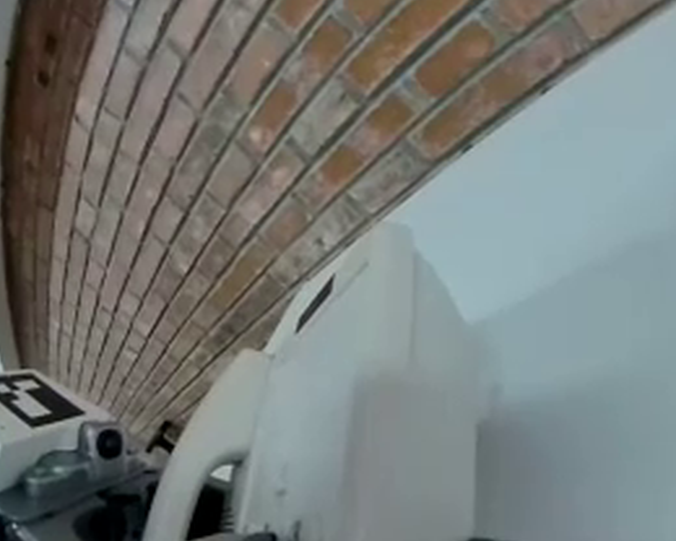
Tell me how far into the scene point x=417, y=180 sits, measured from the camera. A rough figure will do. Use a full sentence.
Looking through the camera, point x=417, y=180 is about 54 centimeters away.
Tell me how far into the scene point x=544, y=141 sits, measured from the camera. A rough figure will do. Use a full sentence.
Looking through the camera, point x=544, y=141 is about 36 centimeters away.
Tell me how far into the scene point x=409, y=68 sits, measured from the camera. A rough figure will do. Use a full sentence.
Looking through the camera, point x=409, y=68 is about 46 centimeters away.
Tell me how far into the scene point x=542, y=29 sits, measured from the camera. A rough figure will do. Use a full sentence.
Looking through the camera, point x=542, y=29 is about 38 centimeters away.
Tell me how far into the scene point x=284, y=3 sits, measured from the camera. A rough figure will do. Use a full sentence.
Looking through the camera, point x=284, y=3 is about 46 centimeters away.
